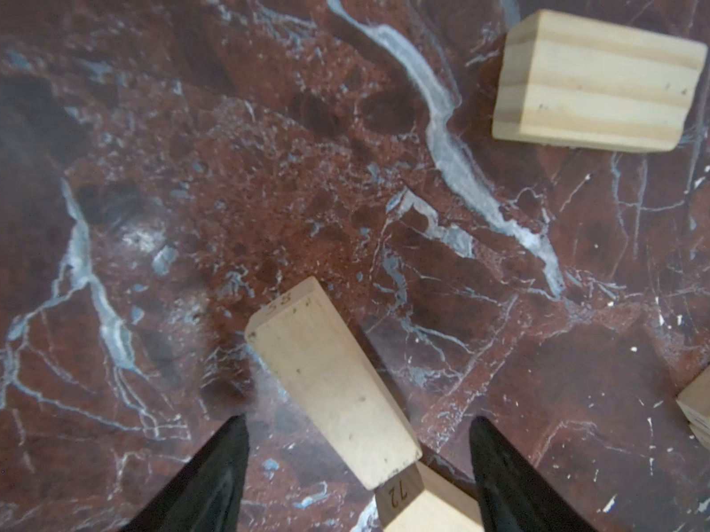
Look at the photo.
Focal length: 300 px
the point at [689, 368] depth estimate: 14.9 centimetres
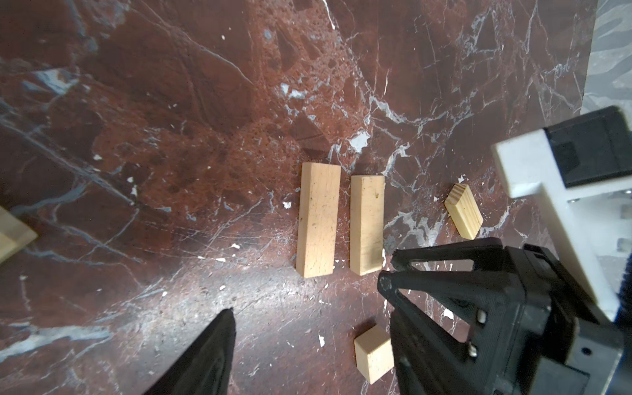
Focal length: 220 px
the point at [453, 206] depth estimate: 24.2 centimetres
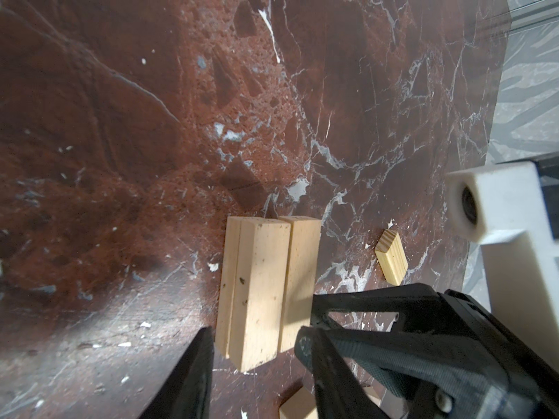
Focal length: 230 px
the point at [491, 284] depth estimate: 13.4 centimetres
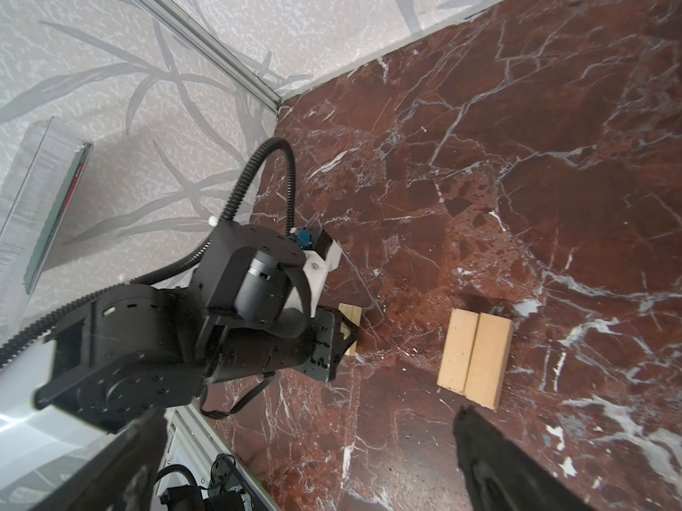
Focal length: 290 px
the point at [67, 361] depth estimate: 15.9 centimetres
